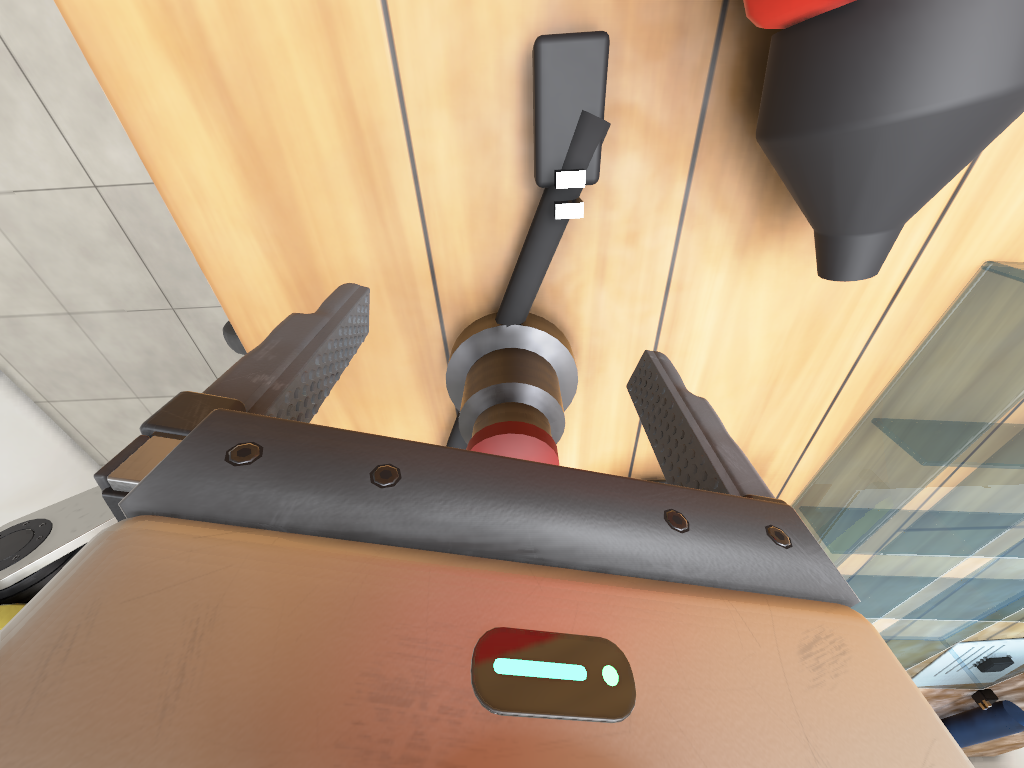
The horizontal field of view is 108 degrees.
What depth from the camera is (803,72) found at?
11.7 centimetres

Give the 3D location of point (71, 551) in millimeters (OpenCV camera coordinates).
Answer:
(-572, 217, 481)

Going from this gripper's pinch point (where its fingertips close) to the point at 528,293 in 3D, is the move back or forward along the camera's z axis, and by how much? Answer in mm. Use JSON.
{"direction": "forward", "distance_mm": 39}

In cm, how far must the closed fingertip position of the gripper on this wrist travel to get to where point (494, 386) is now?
3.4

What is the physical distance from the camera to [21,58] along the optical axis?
0.72 metres

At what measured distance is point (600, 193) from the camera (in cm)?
18.0

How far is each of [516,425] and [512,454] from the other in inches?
0.50

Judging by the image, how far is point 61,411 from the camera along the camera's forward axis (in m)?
1.24

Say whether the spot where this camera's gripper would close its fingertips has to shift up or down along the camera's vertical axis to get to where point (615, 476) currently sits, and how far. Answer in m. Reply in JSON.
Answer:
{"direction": "down", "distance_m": 0.035}

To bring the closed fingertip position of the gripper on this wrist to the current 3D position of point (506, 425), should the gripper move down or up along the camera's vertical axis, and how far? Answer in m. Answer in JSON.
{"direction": "down", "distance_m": 0.036}

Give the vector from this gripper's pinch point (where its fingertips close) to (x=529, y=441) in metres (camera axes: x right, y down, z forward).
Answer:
(0.009, 0.042, 0.008)

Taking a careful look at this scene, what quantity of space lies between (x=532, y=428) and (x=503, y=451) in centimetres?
1.6

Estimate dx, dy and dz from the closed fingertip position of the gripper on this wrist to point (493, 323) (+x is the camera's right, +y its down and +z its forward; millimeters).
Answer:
(-9, -16, 54)

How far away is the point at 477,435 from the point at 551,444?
0.03m

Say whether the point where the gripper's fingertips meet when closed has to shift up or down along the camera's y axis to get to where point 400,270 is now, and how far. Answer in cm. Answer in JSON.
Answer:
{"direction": "up", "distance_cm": 4.4}

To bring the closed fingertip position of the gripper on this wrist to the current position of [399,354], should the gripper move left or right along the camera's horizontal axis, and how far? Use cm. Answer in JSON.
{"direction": "left", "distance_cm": 7.0}

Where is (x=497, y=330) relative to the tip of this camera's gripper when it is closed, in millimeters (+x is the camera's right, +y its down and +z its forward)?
(-7, -12, 50)

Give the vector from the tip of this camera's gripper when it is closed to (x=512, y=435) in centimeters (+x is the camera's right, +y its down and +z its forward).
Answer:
(0.1, 4.0, 0.7)

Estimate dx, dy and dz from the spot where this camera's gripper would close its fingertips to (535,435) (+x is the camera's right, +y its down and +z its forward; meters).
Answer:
(0.011, 0.040, 0.009)

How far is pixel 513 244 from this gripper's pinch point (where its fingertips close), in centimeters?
6.9
